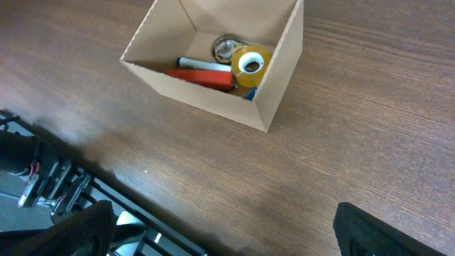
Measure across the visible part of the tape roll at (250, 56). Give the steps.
Physical span ≈ 5.8 cm
Edges: (251, 45), (251, 87)
Span in the image = 87 - 45 = 42 px
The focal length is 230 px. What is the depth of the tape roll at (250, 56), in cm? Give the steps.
Depth = focal length * physical span / span in the image = 230 * 5.8 / 42 = 31.8 cm
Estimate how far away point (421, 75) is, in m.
0.278
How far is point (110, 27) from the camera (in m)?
0.479
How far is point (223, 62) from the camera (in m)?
0.360
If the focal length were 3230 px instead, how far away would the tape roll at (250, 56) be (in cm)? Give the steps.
Depth = focal length * physical span / span in the image = 3230 * 5.8 / 42 = 446.0 cm
